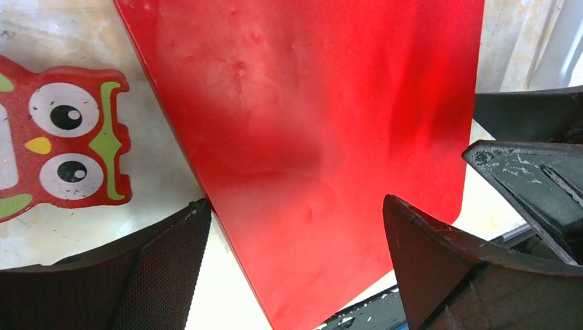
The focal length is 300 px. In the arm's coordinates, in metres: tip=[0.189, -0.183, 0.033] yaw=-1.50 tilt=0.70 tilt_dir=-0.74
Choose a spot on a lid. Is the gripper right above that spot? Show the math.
Lid: at (309, 124)
Spot straight below the gripper: (280, 190)
Error right in the image ≈ 0.018 m
Error up in the image ≈ 0.036 m
Image right, in the arm's axes = (cos(yaw), sin(yaw)) = (cos(-1.50), sin(-1.50)) = (0.071, -0.997)
Image up, in the arm's axes = (-sin(yaw), cos(yaw)) = (0.997, 0.071)
Move = error right × image right + error up × image up = 0.018 × (0.071, -0.997) + 0.036 × (0.997, 0.071) = (0.037, -0.015) m
New position = tip + move = (0.189, -0.183) + (0.037, -0.015) = (0.226, -0.198) m
Distance to move = √(0.037² + (-0.015)²) = 0.040 m
Lined up (within 0.02 m)? 0.040 ≥ 0.02, so no
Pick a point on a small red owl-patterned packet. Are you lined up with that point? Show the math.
Small red owl-patterned packet: at (65, 141)
Spot straight below the gripper: (280, 190)
Error right in the image ≈ -0.084 m
Error up in the image ≈ 0.046 m
Image right, in the arm's axes = (cos(yaw), sin(yaw)) = (cos(-1.50), sin(-1.50)) = (0.071, -0.997)
Image up, in the arm's axes = (-sin(yaw), cos(yaw)) = (0.997, 0.071)
Move = error right × image right + error up × image up = -0.084 × (0.071, -0.997) + 0.046 × (0.997, 0.071) = (0.040, 0.087) m
New position = tip + move = (0.189, -0.183) + (0.040, 0.087) = (0.229, -0.096) m
Distance to move = √(0.040² + 0.087²) = 0.096 m
Lined up (within 0.02 m)? 0.096 ≥ 0.02, so no
